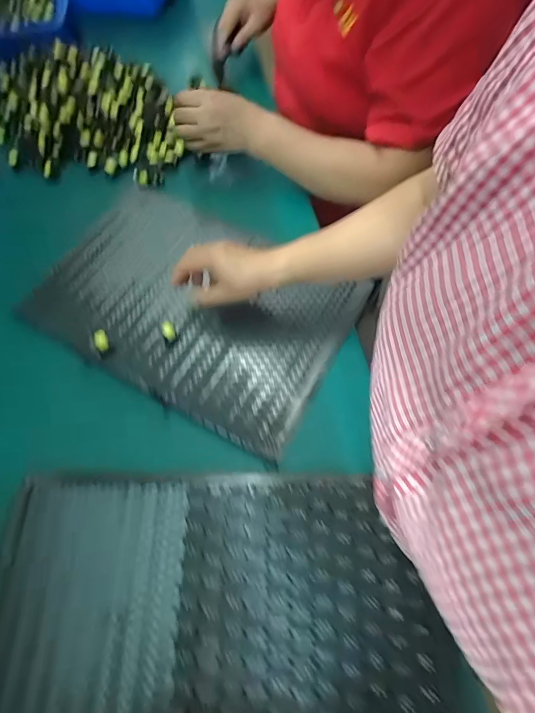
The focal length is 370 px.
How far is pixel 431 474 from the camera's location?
0.621 feet

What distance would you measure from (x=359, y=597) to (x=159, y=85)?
2.626 ft

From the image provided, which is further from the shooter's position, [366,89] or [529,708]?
[366,89]

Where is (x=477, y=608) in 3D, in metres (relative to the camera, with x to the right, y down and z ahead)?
(0.091, 0.110, 0.162)

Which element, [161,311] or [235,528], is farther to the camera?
[161,311]

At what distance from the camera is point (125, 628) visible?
1.169 ft

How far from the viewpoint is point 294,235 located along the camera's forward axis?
56.5 centimetres

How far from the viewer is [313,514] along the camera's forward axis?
1.223 ft

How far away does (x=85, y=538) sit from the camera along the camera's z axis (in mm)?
417

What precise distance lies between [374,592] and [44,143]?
76.9cm

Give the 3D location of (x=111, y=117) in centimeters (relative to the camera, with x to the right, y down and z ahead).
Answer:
(-25.7, -39.5, 61.5)

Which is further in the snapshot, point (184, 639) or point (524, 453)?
point (184, 639)

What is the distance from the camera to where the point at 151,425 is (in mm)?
455

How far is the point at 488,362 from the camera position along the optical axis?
0.550ft

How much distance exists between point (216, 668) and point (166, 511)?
14.4 centimetres

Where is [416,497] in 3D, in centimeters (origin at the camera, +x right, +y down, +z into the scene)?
(8.0, 7.6, 20.1)

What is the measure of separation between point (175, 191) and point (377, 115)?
0.316 m

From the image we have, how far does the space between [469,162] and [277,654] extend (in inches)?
15.64

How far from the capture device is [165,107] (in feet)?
2.097

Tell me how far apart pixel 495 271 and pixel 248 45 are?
2.379 ft

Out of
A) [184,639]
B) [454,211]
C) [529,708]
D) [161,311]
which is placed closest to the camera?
[529,708]

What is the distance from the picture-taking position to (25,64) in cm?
63.5

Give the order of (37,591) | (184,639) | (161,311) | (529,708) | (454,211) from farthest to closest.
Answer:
(161,311)
(37,591)
(184,639)
(454,211)
(529,708)
